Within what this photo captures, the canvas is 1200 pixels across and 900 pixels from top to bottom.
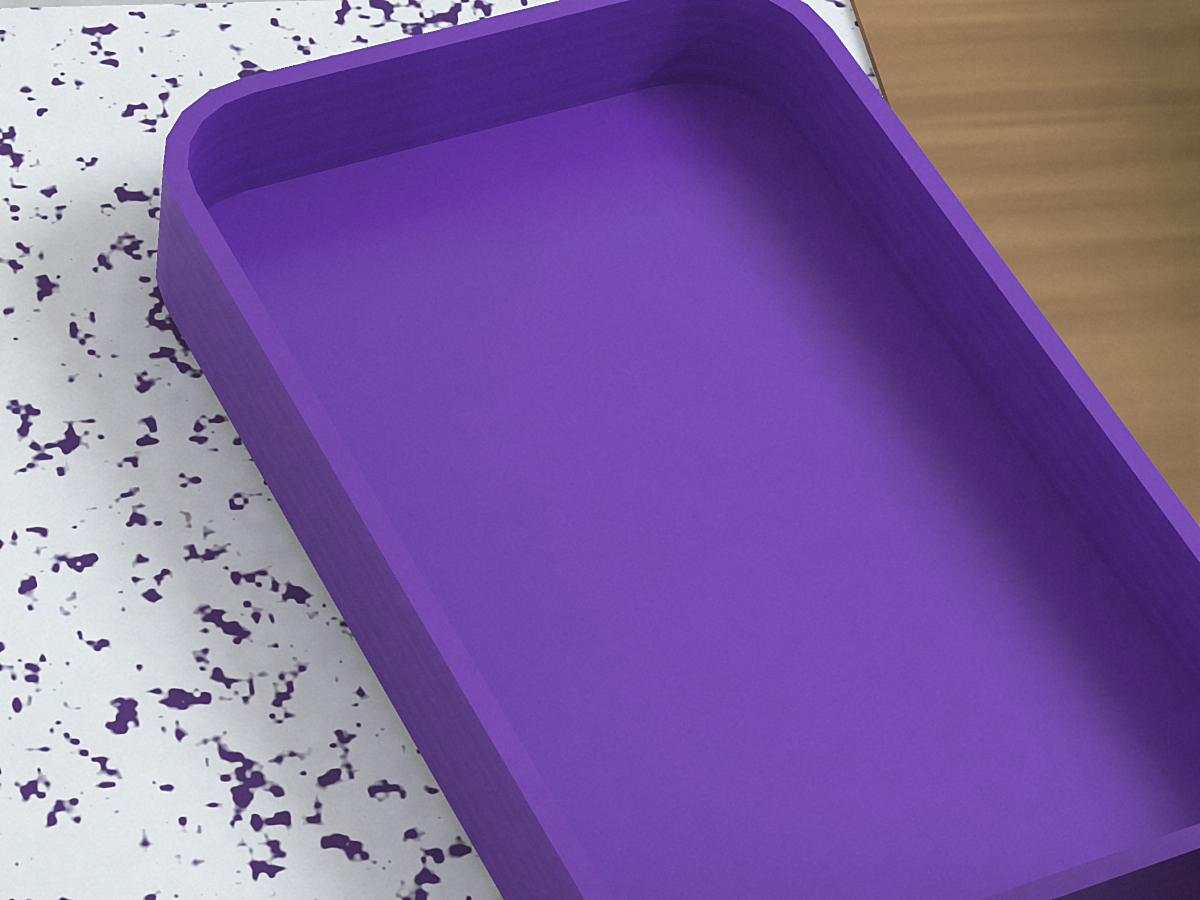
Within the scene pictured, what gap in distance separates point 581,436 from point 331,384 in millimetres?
43

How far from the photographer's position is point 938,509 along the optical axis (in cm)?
72.5

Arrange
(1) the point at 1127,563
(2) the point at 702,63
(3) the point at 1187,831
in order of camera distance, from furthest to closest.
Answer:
(2) the point at 702,63 → (1) the point at 1127,563 → (3) the point at 1187,831

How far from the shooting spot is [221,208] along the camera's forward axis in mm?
752

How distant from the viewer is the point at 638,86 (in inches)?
30.85

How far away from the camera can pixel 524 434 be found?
28.53 inches

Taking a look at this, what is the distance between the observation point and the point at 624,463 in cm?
72.3

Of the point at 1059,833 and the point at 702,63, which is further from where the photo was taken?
the point at 702,63

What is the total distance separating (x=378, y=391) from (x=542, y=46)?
0.076m

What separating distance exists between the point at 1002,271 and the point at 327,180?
120 millimetres

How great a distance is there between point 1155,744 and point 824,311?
10.4 centimetres

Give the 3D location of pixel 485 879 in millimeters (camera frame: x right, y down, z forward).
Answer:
(-18, 66, 668)

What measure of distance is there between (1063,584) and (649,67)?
13.0cm

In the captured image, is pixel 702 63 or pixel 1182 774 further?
pixel 702 63

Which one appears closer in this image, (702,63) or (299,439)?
(299,439)

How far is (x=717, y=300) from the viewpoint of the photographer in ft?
2.464

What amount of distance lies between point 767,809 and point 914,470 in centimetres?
7.9

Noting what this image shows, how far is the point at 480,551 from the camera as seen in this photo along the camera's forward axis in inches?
27.80

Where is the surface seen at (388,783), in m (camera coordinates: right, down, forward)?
(-0.033, 0.052, 0.678)

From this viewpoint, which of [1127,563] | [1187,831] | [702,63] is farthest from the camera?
[702,63]

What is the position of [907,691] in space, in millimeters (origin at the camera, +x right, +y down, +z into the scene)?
(49, 39, 697)

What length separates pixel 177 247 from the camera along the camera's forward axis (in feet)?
2.375

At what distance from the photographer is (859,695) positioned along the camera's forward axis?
695 mm
